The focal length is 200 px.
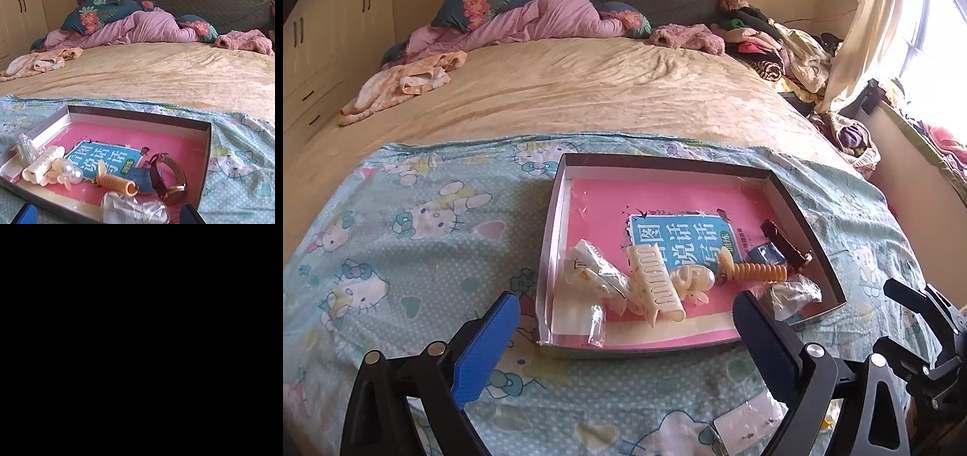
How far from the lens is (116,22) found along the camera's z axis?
1.430m

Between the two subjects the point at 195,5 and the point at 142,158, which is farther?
the point at 195,5

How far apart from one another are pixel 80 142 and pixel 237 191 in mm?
273

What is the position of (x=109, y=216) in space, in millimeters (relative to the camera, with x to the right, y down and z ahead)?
(-27, 108, 191)

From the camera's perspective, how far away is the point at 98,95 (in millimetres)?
557

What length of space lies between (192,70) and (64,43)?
1.087m

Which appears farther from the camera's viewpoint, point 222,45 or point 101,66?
point 222,45

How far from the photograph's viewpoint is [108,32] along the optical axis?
4.768 ft

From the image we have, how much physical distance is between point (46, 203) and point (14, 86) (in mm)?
795

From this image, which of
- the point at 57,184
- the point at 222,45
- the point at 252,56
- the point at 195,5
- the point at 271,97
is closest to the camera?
the point at 57,184

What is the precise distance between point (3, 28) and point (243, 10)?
2.630m

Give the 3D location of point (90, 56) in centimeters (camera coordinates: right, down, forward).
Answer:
(-26.7, -33.8, 116.3)

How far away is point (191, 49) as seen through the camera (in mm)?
1177

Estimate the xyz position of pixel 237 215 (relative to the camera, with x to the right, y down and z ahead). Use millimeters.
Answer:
(124, 114, 198)

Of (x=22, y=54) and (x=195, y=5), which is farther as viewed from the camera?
(x=22, y=54)

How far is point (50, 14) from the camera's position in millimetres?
2568

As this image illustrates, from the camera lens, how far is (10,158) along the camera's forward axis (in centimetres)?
29.0

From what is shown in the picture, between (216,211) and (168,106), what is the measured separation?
0.928 ft

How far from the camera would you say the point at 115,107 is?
471 mm

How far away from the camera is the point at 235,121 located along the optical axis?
397 millimetres

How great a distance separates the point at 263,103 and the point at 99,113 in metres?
0.444

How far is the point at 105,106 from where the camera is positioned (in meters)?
0.482

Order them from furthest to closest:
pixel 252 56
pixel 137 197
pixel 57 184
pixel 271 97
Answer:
pixel 252 56 → pixel 271 97 → pixel 57 184 → pixel 137 197
